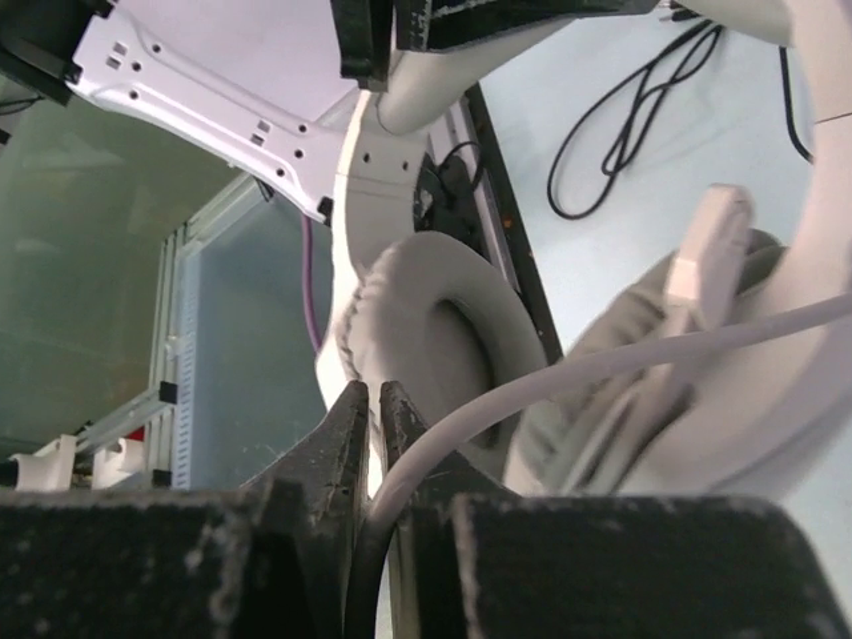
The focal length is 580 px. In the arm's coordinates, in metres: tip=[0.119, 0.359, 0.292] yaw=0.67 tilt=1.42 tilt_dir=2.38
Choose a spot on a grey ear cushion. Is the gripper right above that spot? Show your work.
Grey ear cushion: at (405, 346)
Spot straight below the gripper: (698, 513)
Error right in the picture: about -0.019 m
Error up in the picture: about 0.031 m
Picture right, in the arm's axes = (cos(yaw), sin(yaw)) = (cos(0.67), sin(0.67)) = (0.784, 0.621)
Picture up, in the arm's axes = (-sin(yaw), cos(yaw)) = (-0.621, 0.784)
Move = error right * picture right + error up * picture up = -0.019 * (0.784, 0.621) + 0.031 * (-0.621, 0.784) = (-0.034, 0.013) m
New position = tip + move = (0.119, 0.359) + (-0.034, 0.013) = (0.085, 0.372) m
Distance to move = sqrt((-0.034)^2 + 0.013^2) = 0.036 m
Lined up (within 0.02 m)? 0.036 >= 0.02, so no
